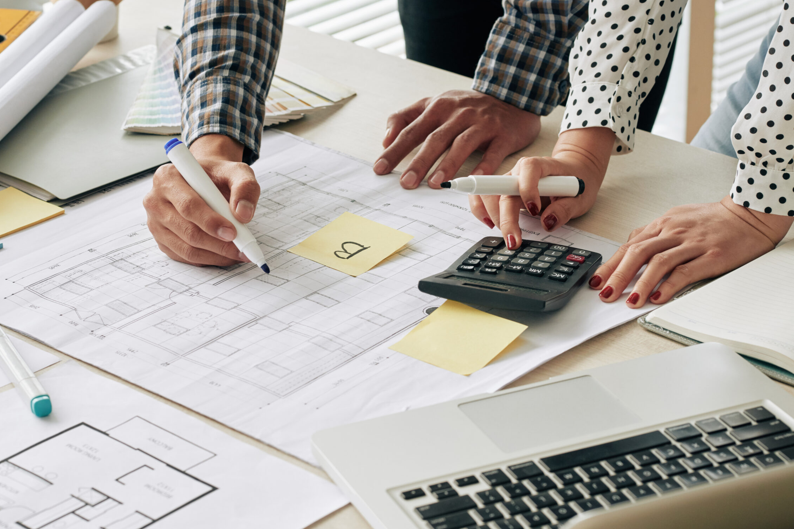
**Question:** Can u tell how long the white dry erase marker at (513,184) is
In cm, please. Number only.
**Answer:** 12.2

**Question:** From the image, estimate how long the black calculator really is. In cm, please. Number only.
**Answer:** 14.1

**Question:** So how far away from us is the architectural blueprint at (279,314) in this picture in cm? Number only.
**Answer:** 102.5

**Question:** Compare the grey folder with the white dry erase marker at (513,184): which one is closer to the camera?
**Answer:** white dry erase marker

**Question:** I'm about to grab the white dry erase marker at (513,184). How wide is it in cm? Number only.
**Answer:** 1.7

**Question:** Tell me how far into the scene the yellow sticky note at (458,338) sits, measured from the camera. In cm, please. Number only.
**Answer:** 98.4

